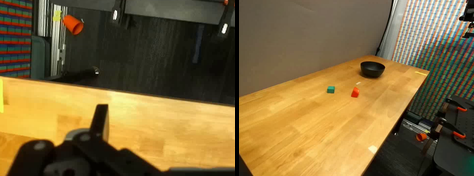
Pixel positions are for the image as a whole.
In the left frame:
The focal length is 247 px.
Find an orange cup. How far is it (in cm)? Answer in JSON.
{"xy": [74, 26], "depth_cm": 128.9}
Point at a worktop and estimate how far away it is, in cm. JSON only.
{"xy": [171, 125], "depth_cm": 56.4}
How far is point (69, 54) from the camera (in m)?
1.390
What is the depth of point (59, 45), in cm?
136.7
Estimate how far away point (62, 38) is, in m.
1.364
